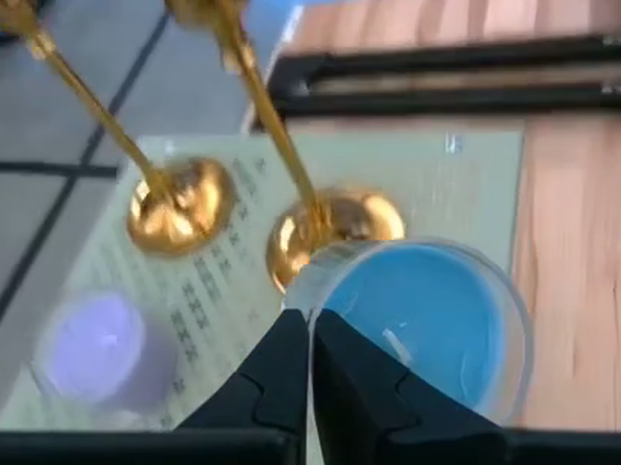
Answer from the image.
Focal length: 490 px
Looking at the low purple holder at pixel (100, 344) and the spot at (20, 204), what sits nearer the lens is the low purple holder at pixel (100, 344).
